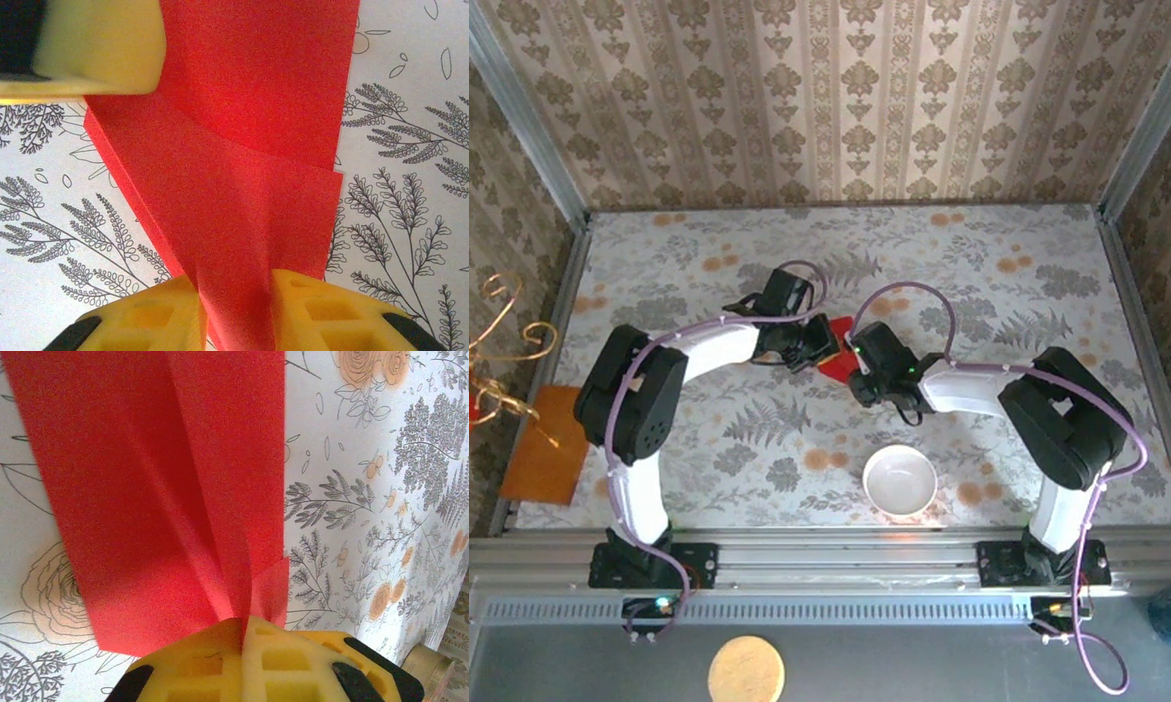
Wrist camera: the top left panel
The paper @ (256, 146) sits 4.8 cm from the gripper's fingertips.
